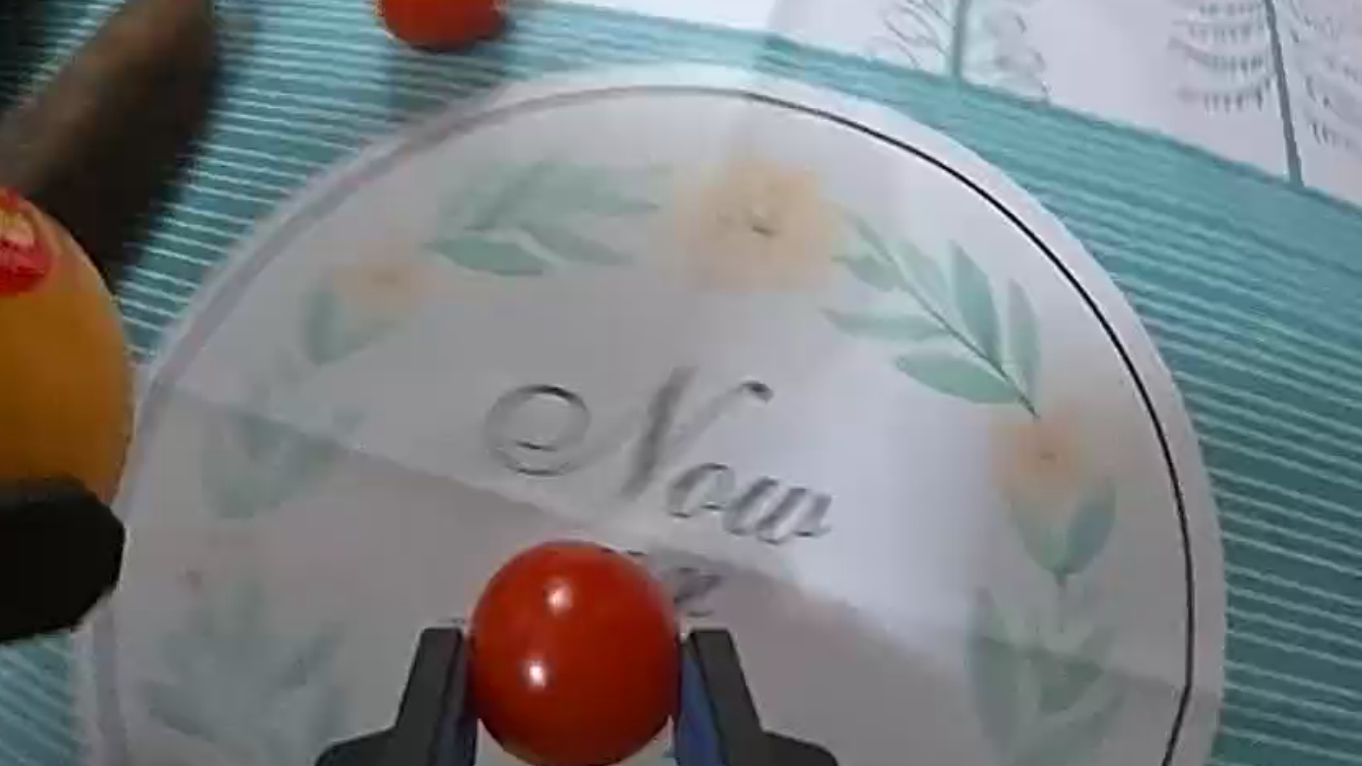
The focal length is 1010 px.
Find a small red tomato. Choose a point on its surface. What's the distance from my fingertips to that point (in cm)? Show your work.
Where the fingertips would meet: pixel (582, 675), depth ≈ 12.9 cm
Small red tomato: pixel (572, 656), depth ≈ 10.7 cm
Ahead = object depth - fingertip depth = 10.7 - 12.9 = -2.2 cm
Right of the fingertips ≈ -0.1 cm
Down from the fingertips ≈ -0.8 cm
Distance = √(ahead² + right² + down²) = √((-2.2)² + (-0.1)² + (-0.8)²) = 2.3 cm
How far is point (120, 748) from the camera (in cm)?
15.5
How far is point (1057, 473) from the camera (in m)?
0.152
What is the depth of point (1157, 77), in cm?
18.1
